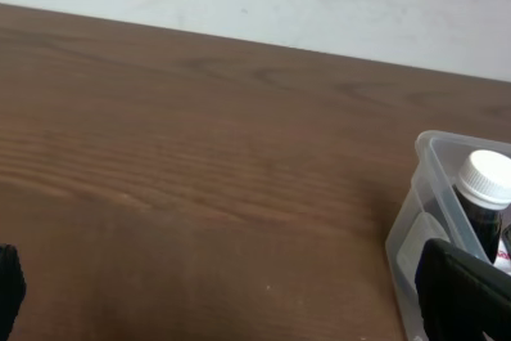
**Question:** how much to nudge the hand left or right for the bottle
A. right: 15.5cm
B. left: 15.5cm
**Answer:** A

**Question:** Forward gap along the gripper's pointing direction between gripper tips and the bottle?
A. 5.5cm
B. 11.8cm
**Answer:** B

